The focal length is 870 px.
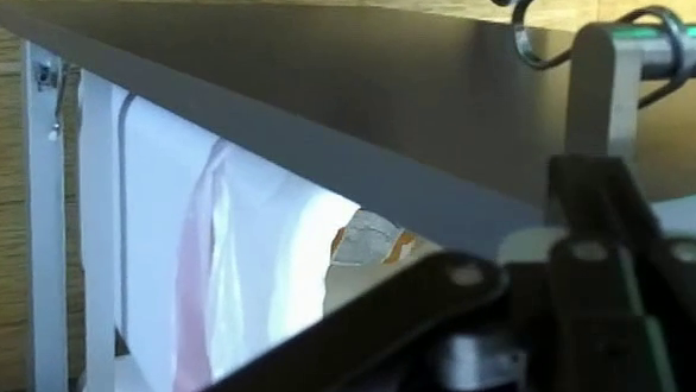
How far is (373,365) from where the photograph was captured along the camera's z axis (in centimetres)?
10.3

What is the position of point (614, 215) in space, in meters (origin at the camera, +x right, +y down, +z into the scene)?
(0.044, 0.003, 0.141)

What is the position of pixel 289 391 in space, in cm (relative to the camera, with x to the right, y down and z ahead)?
(-0.6, 2.1, 10.0)

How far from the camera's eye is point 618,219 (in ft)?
0.460

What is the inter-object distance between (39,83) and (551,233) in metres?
0.709

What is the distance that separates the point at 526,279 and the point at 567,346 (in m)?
0.030

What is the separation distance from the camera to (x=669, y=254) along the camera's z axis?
0.414 ft

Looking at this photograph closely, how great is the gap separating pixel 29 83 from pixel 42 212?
0.378 ft

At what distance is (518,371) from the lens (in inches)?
4.94

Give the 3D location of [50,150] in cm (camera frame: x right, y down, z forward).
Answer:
(-26.0, -4.2, 79.4)

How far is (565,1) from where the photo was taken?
123.7cm

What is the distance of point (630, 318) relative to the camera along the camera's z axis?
10.3 centimetres

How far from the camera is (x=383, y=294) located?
118 mm

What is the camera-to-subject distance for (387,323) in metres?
0.111

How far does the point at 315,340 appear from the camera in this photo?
109mm
